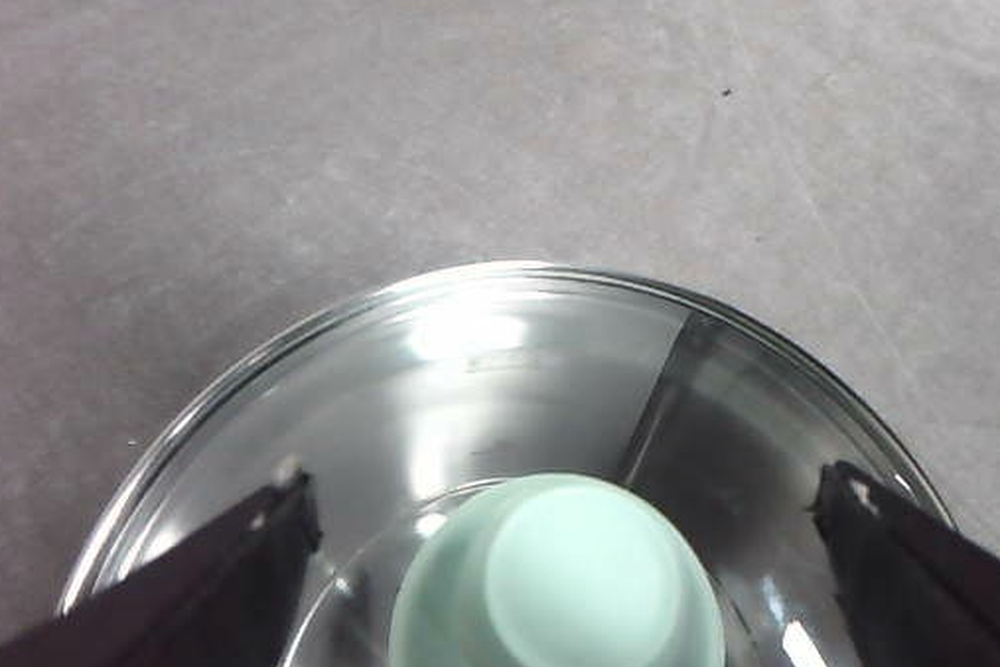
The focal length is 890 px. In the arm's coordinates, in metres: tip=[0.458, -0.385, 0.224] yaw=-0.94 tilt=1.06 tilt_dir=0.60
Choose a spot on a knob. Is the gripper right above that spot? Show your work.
Knob: at (559, 612)
Spot straight below the gripper: (576, 496)
Error right in the picture ≈ -0.002 m
Error up in the picture ≈ -0.015 m
Picture right, in the arm's axes = (cos(yaw), sin(yaw)) = (cos(-0.94), sin(-0.94)) = (0.590, -0.808)
Picture up, in the arm's axes = (-sin(yaw), cos(yaw)) = (0.808, 0.590)
Move = error right × picture right + error up × picture up = -0.002 × (0.590, -0.808) + (-0.015) × (0.808, 0.590) = (-0.013, -0.007) m
Goal = tip + move = (0.458, -0.385) + (-0.013, -0.007) = (0.445, -0.392) m
Distance to move = √((-0.013)² + (-0.007)²) = 0.015 m
Lined up (within 0.02 m)? 0.015 < 0.02, so yes
